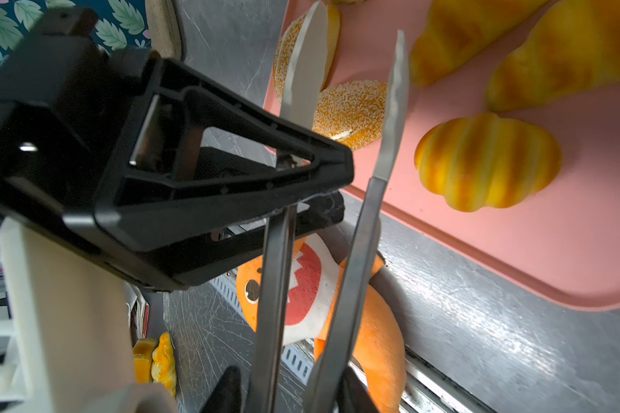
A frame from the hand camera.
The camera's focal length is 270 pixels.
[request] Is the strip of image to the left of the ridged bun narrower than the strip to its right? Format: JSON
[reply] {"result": "no"}
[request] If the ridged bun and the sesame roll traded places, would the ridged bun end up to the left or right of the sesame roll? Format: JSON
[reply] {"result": "left"}
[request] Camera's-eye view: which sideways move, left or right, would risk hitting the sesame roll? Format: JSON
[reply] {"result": "right"}
